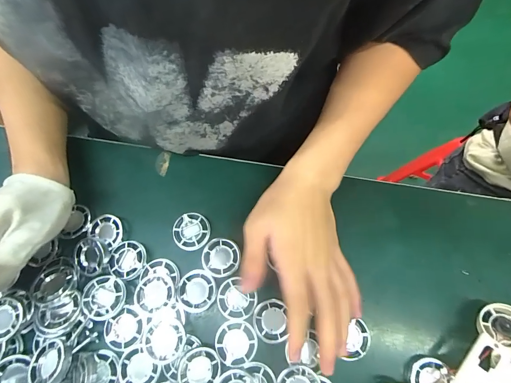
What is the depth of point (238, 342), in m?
0.267
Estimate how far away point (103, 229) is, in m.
0.301
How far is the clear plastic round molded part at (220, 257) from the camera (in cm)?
29.3
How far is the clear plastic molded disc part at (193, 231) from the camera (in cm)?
30.3
